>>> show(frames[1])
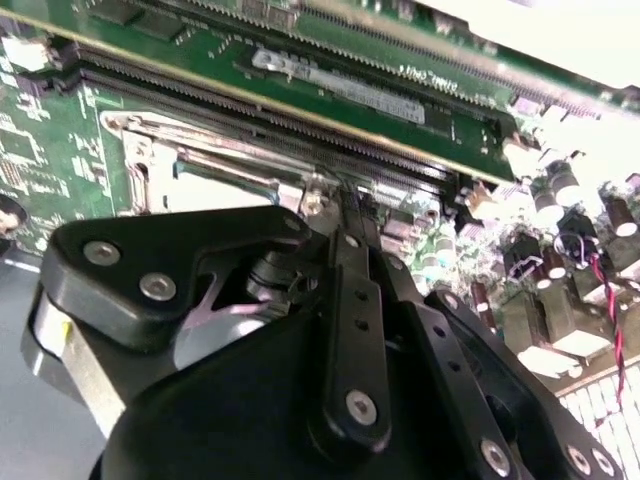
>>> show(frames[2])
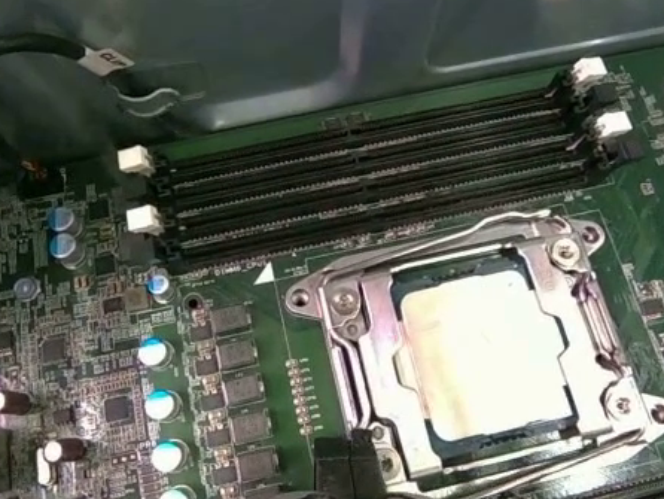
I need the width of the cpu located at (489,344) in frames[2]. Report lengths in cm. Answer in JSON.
{"value_cm": 4.4}
